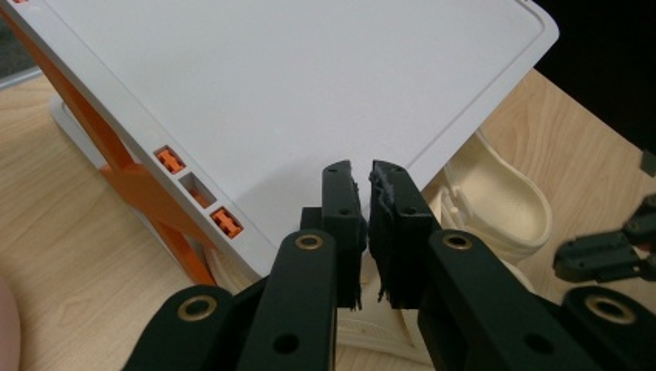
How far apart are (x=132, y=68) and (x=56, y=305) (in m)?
0.19

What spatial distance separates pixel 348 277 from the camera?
81mm

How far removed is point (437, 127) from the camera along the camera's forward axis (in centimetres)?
14.0

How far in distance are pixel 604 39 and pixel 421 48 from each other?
51.1 cm

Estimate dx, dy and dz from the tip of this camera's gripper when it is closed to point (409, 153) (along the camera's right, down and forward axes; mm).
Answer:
(21, -19, 17)

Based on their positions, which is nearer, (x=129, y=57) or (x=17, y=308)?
(x=129, y=57)

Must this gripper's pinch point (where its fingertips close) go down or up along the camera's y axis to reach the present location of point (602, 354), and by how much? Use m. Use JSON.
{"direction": "down", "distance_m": 0.019}

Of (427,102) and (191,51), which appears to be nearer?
(191,51)

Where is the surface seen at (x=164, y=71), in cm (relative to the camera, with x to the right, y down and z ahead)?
(-5.7, -4.0, 11.8)

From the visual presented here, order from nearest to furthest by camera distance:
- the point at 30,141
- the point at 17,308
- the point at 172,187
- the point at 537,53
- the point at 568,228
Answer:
1. the point at 172,187
2. the point at 537,53
3. the point at 17,308
4. the point at 30,141
5. the point at 568,228

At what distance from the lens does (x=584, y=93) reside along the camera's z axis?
53.1 centimetres

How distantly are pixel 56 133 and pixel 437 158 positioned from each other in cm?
29.9

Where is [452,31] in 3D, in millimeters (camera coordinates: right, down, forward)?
(66, -81, 175)

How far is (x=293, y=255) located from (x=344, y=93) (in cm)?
8.6

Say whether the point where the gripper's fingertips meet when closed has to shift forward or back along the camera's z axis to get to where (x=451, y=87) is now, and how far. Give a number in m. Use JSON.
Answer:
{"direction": "forward", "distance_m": 0.042}

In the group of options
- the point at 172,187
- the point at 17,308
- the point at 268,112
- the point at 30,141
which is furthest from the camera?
the point at 30,141

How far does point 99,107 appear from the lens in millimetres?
107

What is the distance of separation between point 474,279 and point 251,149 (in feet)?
0.26

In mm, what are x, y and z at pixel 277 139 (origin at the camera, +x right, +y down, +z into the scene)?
(-17, -16, 118)

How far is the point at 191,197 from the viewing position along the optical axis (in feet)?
0.32

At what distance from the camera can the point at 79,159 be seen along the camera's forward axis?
266 millimetres

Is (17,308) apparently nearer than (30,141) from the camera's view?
Yes

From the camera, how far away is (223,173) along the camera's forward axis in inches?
4.20

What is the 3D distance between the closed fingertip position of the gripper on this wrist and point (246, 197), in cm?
3.7

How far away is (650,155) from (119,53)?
2.073 feet

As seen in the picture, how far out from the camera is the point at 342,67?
0.14 m

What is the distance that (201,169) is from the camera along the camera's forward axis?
0.10 metres
